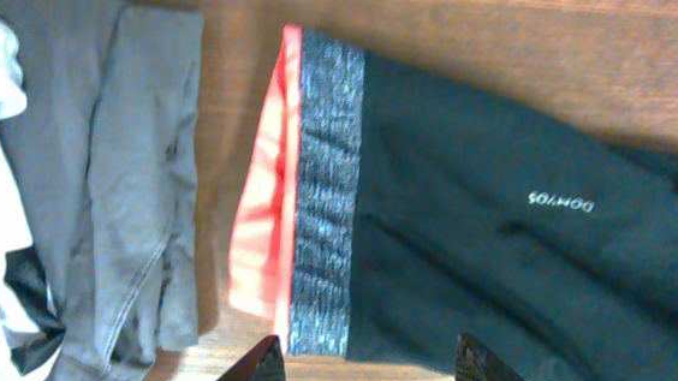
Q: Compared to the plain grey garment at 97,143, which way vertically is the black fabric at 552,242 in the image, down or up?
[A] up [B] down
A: B
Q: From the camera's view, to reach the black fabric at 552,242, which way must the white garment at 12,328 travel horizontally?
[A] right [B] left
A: A
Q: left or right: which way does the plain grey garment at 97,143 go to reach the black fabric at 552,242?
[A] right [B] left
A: A
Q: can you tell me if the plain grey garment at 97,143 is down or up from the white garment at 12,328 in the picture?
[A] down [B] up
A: B
